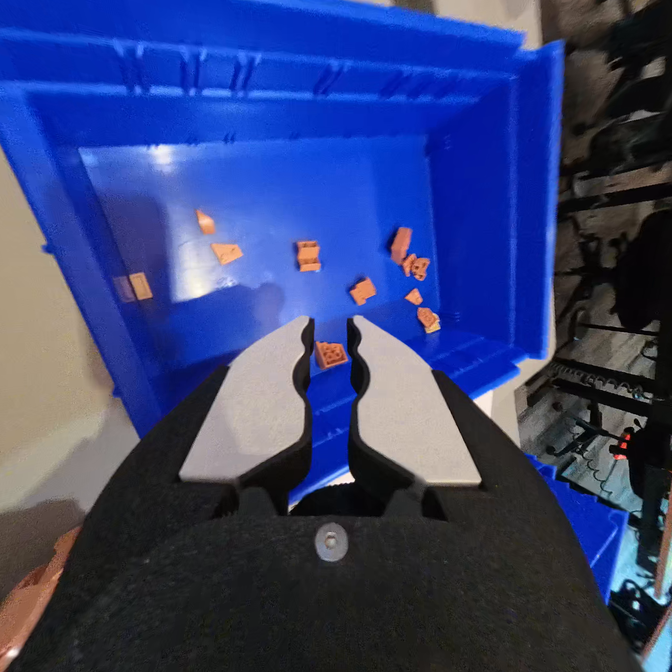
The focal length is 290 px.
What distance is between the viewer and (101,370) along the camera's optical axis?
18.6cm

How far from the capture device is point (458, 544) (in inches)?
1.98

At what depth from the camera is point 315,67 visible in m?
0.146

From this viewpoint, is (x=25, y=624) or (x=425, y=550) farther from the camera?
(x=25, y=624)

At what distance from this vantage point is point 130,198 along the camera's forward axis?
176 millimetres

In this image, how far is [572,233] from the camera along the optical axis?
1.905 meters

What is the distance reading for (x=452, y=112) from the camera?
23.3 centimetres

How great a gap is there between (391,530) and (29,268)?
0.225 metres

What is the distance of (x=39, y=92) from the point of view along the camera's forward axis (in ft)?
0.388

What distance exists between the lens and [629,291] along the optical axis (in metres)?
1.508

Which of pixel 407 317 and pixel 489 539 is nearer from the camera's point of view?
pixel 489 539

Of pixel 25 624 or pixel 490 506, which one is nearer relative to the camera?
pixel 490 506

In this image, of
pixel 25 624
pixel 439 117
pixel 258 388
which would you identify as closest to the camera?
pixel 258 388

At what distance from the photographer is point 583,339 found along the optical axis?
2.292 m

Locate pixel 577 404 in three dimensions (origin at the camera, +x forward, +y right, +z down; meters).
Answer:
(2.391, 1.941, 0.552)

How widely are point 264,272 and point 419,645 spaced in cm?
21.4

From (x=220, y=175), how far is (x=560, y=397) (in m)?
2.745

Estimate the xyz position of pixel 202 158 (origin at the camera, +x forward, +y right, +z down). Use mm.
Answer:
(189, -88, -116)

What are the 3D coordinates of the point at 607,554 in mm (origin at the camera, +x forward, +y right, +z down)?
(338, 309, 251)

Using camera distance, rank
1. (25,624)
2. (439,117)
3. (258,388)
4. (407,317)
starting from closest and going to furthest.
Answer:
1. (258,388)
2. (25,624)
3. (439,117)
4. (407,317)

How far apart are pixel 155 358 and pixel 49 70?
13.8 centimetres

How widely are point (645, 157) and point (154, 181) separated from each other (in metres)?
1.835
